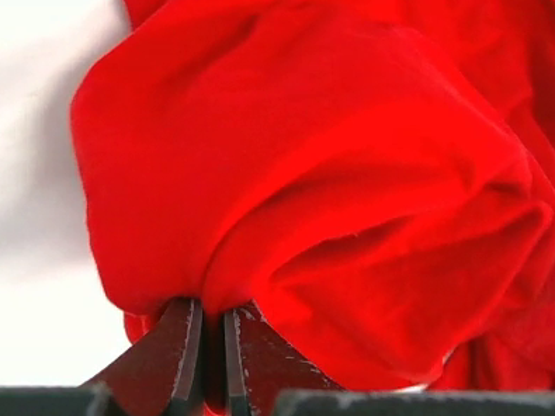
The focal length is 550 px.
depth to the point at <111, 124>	6.7 inches
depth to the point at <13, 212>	8.6 inches
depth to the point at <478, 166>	9.4 inches
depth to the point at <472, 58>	11.4 inches
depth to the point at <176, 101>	7.0 inches
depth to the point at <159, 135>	6.6 inches
